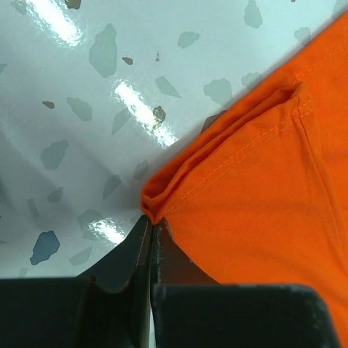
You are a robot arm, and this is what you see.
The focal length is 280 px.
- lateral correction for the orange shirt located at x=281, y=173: Right 3.1 inches
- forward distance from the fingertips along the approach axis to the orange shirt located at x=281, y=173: 1.4 inches
